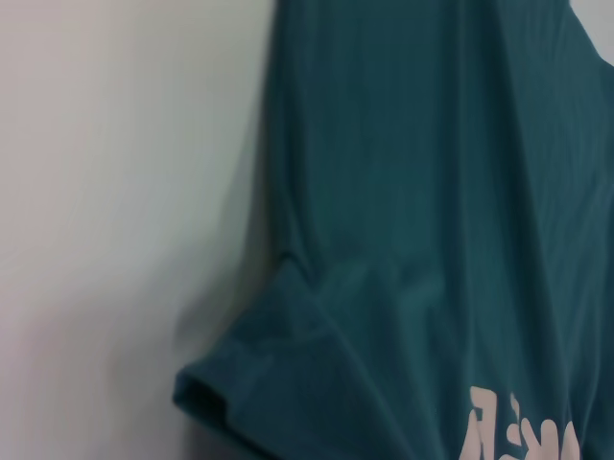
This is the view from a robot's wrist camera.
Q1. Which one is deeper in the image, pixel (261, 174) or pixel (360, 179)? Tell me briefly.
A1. Pixel (360, 179) is farther.

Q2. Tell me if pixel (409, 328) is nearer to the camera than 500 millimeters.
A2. Yes

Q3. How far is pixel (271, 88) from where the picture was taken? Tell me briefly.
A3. The depth is 283 millimeters.

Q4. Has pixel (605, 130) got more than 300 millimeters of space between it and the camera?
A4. Yes

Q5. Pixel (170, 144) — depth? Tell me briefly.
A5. It's about 237 millimeters away.

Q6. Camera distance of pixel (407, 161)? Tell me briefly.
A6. About 358 millimeters.

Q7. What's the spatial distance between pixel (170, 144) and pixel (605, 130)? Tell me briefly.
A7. It's about 576 millimeters.

